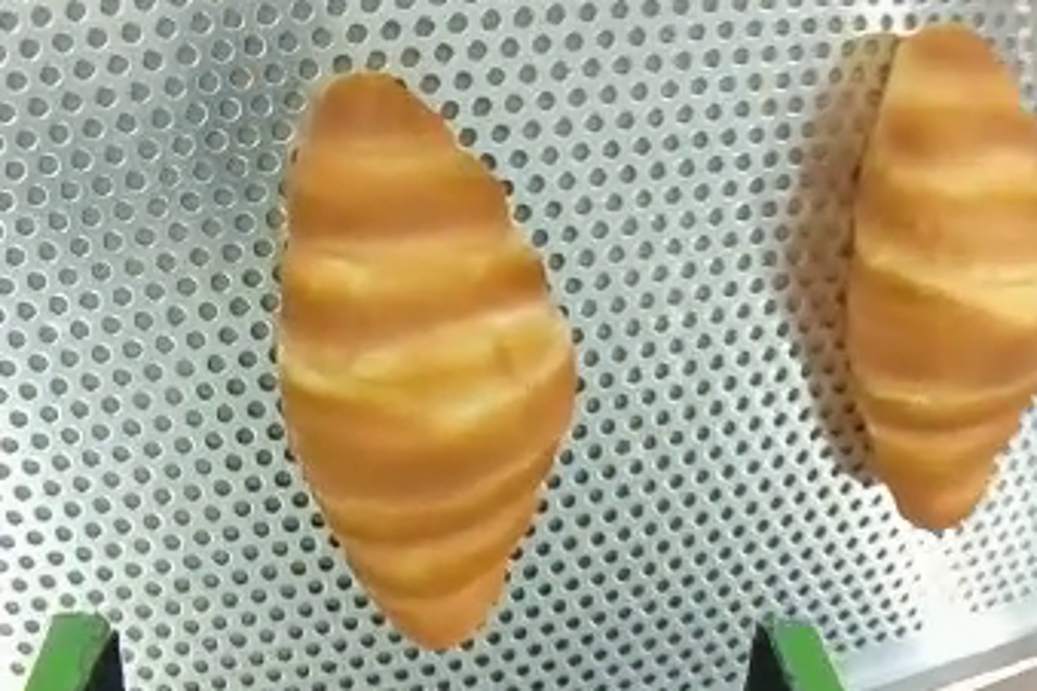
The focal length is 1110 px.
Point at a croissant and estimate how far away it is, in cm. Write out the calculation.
Position in the image: (420, 331)
Edge pixels: (279, 360), (573, 360)
Size in the image = 573 - 279 = 294 px
Physical size ~ 6.7 cm
Depth = focal length * physical size / size in the image = 1110 * 6.7 / 294 = 25.3 cm
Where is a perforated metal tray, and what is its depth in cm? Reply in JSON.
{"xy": [41, 10], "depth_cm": 23.9}
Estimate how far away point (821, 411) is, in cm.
31.1
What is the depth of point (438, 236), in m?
0.234
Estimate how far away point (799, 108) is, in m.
0.280
